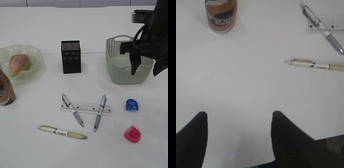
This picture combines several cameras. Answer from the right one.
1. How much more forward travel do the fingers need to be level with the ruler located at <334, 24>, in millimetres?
308 millimetres in the pointing direction.
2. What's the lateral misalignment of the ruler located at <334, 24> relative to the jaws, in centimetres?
Best guess: 21.5 centimetres to the right.
